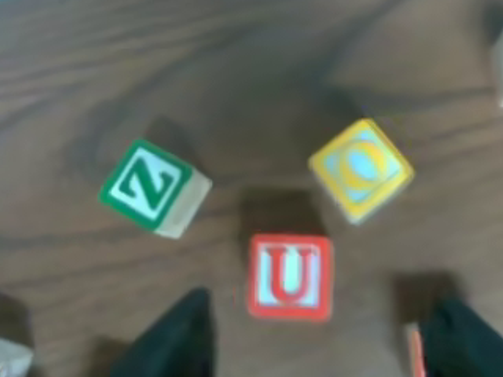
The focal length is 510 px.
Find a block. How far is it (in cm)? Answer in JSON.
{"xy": [362, 168], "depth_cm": 20.1}
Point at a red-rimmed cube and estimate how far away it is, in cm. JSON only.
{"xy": [291, 256], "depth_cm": 19.3}
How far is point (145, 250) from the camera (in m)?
0.227
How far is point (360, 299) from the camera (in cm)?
21.7
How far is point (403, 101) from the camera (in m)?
0.239
